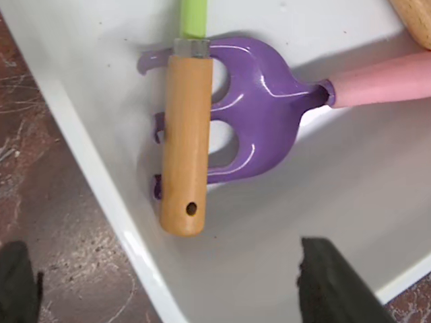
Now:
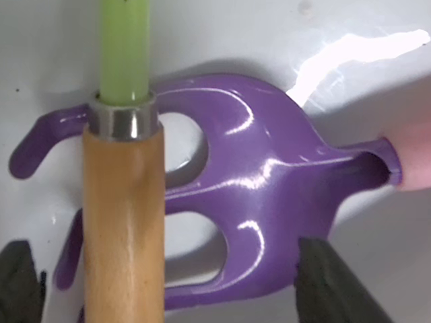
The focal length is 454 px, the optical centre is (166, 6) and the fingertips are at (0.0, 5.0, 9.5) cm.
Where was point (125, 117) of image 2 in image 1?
[197, 45]
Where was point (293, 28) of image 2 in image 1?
[277, 16]
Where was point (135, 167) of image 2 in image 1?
[202, 73]
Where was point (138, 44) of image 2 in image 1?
[203, 9]
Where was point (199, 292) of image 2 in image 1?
[223, 173]
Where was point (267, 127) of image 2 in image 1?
[265, 71]
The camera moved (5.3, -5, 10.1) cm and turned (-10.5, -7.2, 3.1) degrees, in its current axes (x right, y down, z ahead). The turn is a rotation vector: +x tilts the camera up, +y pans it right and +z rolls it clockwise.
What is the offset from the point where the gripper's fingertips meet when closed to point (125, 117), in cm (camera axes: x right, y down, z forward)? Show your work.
Same point in image 1: (197, 45)
Lens distortion: small
Without the rotation = (197, 45) rotated by (10.5, 7.2, -3.1) degrees = (255, -42)
Parallax in y = -42 − 117 = -159 px
Pixels from centre = -42 − 6 = -48 px
Depth = (focal length × move down − pixels from centre × move ahead) ÷ parallax = (454 × (-5) − (-48) × 10.1) ÷ (-159) = (-2270 − (-484.8)) ÷ (-159) = -1785.2 ÷ (-159) = 11.2 cm
Right of the camera = (x − centre x) × depth ÷ focal length = (125 − 166) × 11.2 ÷ 454 = -1.0 cm
Down from the camera = (y − centre y) × depth ÷ focal length = (117 − 6) × 11.2 ÷ 454 = 2.7 cm
From the fingertips = (right, down, depth) − fingertips = (-1.0, 2.7, 11.2) − (0.0, 5.0, 9.5) = (-1.0, -2.3, 1.7) cm
Would closing now pinch that exact spot? no
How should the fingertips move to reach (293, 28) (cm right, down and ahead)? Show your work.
Same point in image 1: (277, 16)
Lens distortion: small
Without the rotation = (277, 16) rotated by (10.5, 7.2, -3.1) degrees = (340, -77)
Parallax in y = -77 − 28 = -105 px
Pixels from centre = -77 − 6 = -83 px
Depth = (focal length × move down − pixels from centre × move ahead) ÷ parallax = (454 × (-5) − (-83) × 10.1) ÷ (-105) = (-2270 − (-838.3)) ÷ (-105) = -1431.7 ÷ (-105) = 13.6 cm
Right of the camera = (x − centre x) × depth ÷ focal length = (293 − 166) × 13.6 ÷ 454 = 3.8 cm
Down from the camera = (y − centre y) × depth ÷ focal length = (28 − 6) × 13.6 ÷ 454 = 0.7 cm
From the fingertips = (right, down, depth) − fingertips = (3.8, 0.7, 13.6) − (0.0, 5.0, 9.5) = (3.8, -4.3, 4.1) cm
Would closing now pinch that exact spot? no
